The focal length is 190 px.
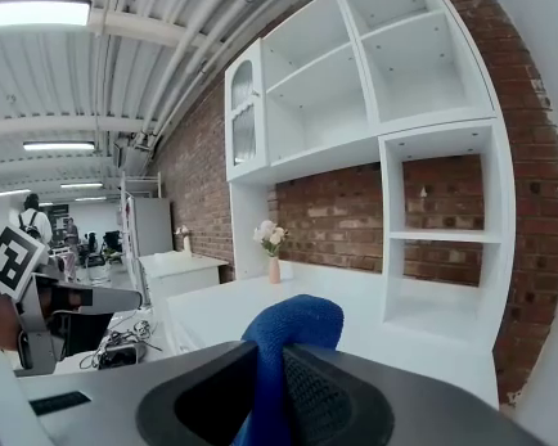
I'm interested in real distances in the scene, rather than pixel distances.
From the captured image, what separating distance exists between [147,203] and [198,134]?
1248 mm

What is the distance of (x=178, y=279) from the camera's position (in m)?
1.264

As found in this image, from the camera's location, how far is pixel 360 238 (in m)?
0.816

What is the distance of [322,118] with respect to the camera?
0.844 metres

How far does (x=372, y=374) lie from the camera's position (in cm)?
5.7

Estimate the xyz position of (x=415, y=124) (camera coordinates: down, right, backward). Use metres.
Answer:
(-0.238, 0.318, -0.391)

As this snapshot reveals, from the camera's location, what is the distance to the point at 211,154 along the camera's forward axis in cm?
175.6

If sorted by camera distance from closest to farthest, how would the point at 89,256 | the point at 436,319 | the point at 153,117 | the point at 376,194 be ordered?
1. the point at 436,319
2. the point at 376,194
3. the point at 153,117
4. the point at 89,256

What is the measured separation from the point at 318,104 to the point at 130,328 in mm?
2536

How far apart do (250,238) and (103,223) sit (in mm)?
4845

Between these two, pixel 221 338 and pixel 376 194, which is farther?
pixel 376 194

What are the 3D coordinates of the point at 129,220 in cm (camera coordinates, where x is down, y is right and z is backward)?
(-8.7, -211.3, -235.6)

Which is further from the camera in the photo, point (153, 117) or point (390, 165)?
point (153, 117)

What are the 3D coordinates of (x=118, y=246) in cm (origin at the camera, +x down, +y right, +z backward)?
(46.8, -389.5, -390.7)

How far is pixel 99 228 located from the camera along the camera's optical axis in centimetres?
363.7

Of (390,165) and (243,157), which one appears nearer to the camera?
(390,165)

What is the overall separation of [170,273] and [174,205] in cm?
168.7

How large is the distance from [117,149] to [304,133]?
3.953 m

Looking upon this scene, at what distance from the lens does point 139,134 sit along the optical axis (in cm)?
266.6

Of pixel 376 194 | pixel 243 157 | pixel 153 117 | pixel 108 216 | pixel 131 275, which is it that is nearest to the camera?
pixel 376 194

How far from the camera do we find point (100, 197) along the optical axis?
146.03 inches

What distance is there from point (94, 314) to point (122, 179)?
138.70 inches

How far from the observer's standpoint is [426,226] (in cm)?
63.3
